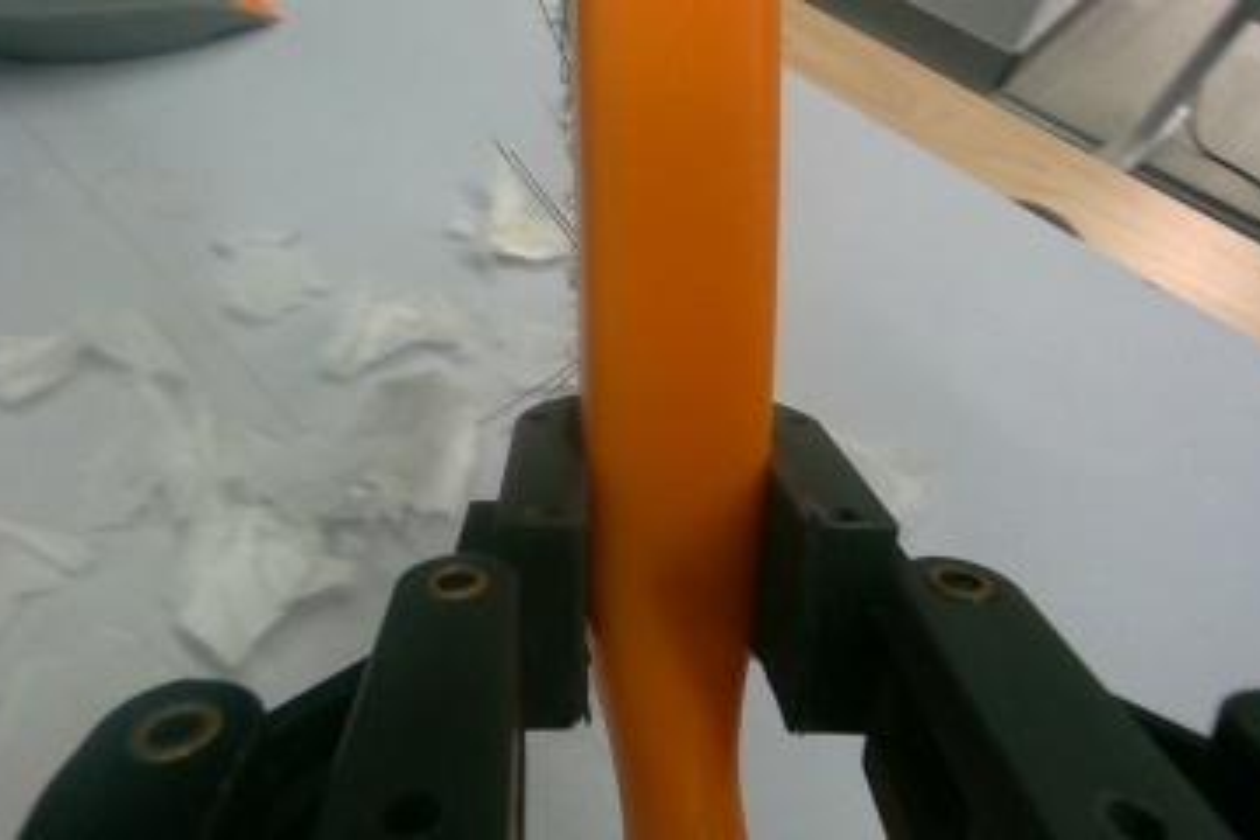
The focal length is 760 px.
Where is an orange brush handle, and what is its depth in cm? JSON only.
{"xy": [680, 61], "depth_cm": 7.6}
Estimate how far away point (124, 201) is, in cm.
30.0
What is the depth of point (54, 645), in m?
0.204
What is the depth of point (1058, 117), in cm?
133.6
